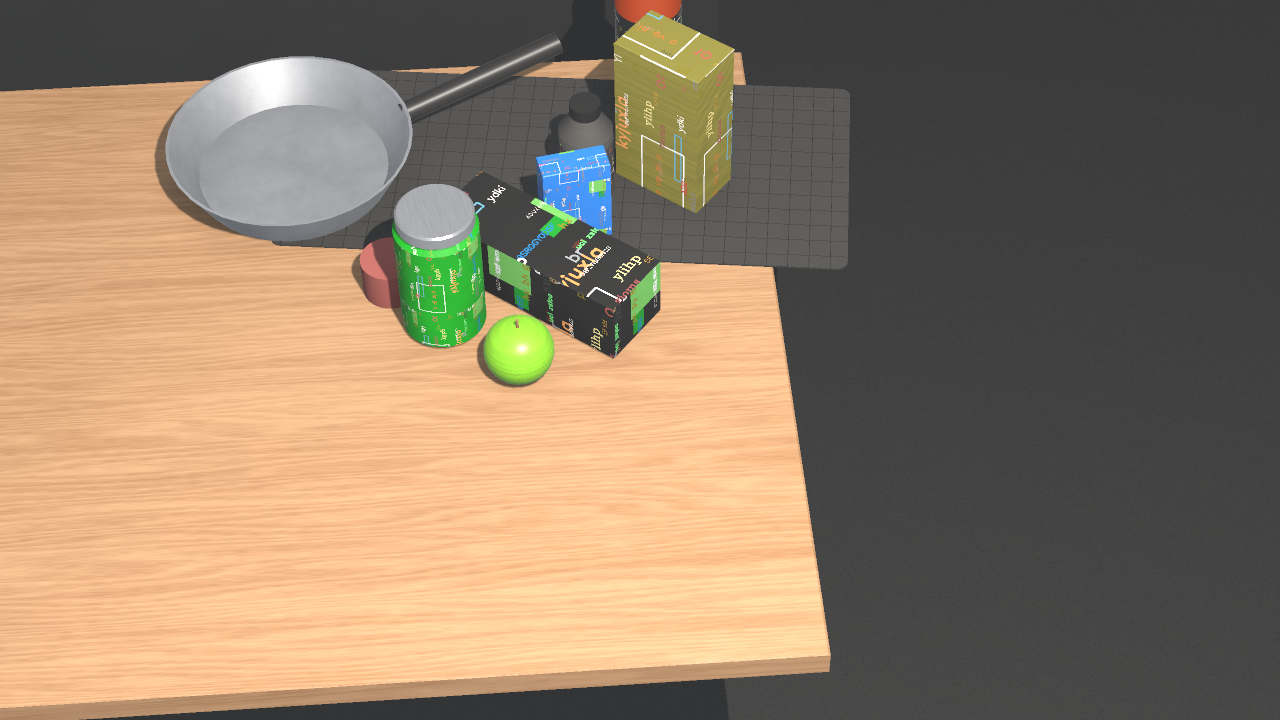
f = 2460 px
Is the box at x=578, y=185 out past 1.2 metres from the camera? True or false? True.
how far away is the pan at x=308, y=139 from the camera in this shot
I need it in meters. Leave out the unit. 2.46
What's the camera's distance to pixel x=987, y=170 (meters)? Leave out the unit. 3.59
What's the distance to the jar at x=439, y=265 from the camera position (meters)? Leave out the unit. 2.19
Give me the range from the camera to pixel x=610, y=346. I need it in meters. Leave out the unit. 2.26
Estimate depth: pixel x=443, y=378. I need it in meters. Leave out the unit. 2.25
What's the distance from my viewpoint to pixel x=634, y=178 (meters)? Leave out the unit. 2.41
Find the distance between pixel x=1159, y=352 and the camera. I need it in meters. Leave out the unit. 3.35
